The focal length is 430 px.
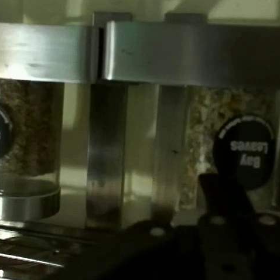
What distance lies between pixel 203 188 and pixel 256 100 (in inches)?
2.03

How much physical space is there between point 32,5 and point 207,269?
23.4 cm

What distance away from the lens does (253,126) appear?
182mm

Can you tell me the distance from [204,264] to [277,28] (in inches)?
4.18

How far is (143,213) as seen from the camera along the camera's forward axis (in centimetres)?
27.8

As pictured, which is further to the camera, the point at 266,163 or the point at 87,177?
the point at 87,177

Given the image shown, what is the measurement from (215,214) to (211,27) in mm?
80

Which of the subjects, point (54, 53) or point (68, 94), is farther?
point (68, 94)

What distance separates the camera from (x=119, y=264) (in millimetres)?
103

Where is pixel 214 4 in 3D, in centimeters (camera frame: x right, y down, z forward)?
(4.3, -7.9, 25.3)

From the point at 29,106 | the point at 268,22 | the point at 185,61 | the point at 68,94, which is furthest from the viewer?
the point at 68,94

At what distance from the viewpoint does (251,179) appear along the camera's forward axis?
184mm

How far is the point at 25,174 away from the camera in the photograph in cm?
21.9

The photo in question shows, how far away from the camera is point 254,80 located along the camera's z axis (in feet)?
0.559

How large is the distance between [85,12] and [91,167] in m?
0.099

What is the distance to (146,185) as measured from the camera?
10.86 inches

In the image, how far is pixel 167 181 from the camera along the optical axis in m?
0.271

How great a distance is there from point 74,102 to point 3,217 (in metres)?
0.094

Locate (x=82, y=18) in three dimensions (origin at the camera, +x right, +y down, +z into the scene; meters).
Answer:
(-0.036, -0.077, 0.273)

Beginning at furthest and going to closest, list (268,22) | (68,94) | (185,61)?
(68,94), (268,22), (185,61)

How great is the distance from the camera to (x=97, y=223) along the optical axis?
0.286 m

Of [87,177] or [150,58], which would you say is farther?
[87,177]

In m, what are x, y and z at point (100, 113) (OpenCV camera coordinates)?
(-0.026, -0.017, 0.277)
